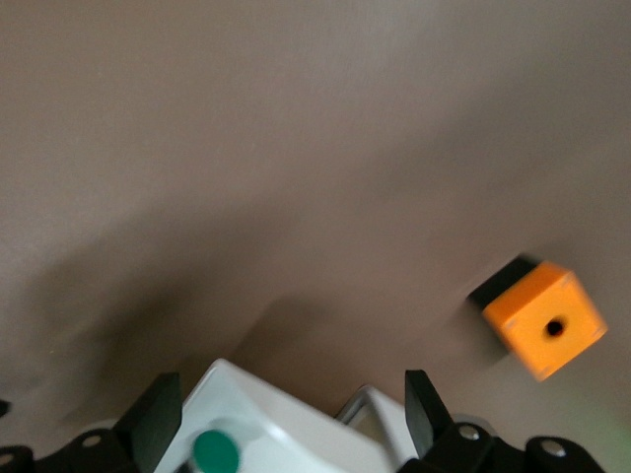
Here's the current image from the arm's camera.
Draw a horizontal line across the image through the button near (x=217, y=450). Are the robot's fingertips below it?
no
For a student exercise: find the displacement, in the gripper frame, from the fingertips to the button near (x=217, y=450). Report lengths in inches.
2.4 to the left, 4.2 down and 3.9 forward
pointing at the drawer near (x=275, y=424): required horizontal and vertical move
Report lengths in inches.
0.7 to the left and 3.5 down
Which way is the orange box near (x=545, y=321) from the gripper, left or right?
right
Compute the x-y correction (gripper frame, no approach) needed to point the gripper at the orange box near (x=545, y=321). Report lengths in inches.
8.4 to the right and 1.3 down
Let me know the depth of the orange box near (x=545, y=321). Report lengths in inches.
13.2
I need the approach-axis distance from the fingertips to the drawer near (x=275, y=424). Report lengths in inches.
4.0
